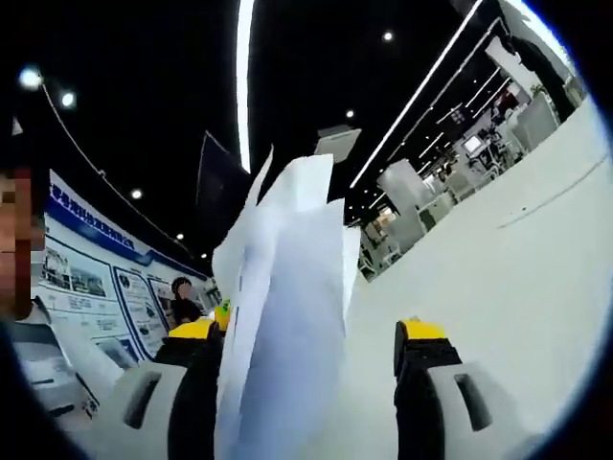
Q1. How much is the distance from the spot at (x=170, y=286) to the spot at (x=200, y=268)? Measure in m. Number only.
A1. 2.44

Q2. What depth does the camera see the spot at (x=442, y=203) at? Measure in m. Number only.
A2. 2.81

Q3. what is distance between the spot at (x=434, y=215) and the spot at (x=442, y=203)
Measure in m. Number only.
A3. 0.29

